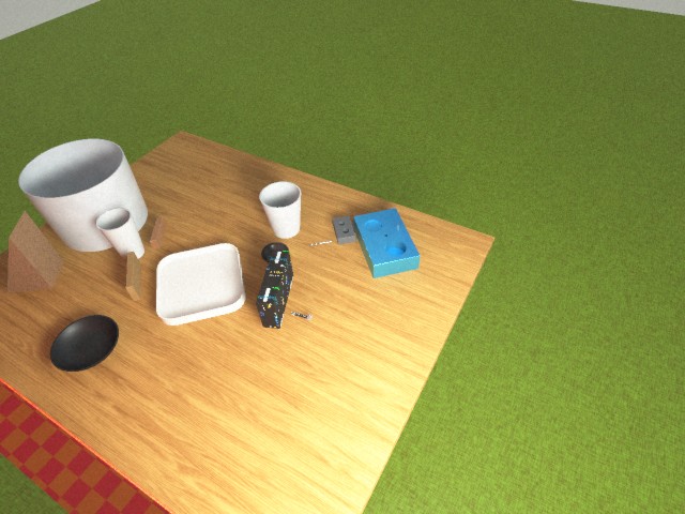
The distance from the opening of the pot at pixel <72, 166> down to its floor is 158 mm.
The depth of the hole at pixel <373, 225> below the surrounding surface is 6 mm.
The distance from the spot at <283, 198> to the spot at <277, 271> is 237 mm.
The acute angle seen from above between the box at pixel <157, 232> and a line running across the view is 86 deg.
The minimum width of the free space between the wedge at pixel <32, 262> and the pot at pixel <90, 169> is 32 mm.
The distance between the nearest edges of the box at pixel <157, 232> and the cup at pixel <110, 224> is 17 mm.
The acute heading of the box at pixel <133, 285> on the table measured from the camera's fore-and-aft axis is 15 deg.
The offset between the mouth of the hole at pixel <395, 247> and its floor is 24 mm.
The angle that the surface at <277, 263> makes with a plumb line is 89 deg.
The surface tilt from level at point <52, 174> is 89 deg.
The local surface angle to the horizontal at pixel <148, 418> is 0 deg.
